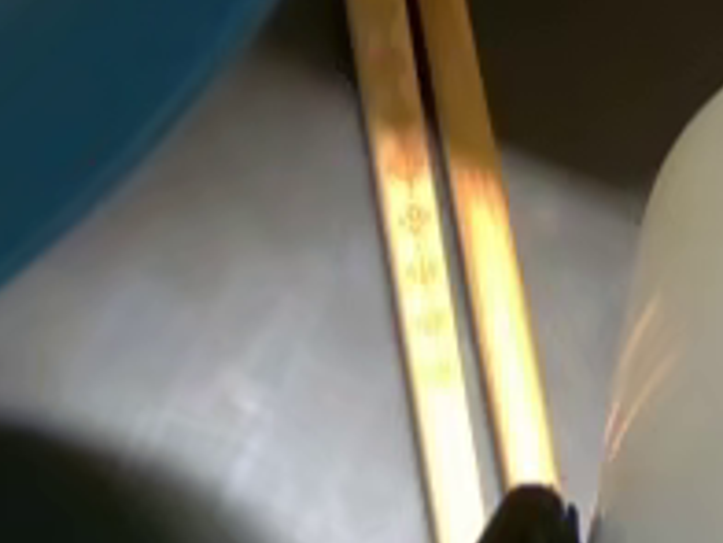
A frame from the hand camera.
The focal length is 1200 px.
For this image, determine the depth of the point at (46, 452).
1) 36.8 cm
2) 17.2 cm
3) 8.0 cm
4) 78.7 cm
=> 2
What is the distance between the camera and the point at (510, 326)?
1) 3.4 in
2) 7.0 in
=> 2
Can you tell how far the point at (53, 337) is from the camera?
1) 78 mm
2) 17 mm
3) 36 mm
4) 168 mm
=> 4
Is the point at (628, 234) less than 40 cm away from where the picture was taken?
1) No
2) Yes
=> 2
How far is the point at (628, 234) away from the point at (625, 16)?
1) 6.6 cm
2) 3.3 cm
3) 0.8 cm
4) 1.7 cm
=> 2
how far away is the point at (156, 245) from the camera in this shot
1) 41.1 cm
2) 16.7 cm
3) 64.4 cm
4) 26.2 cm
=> 2
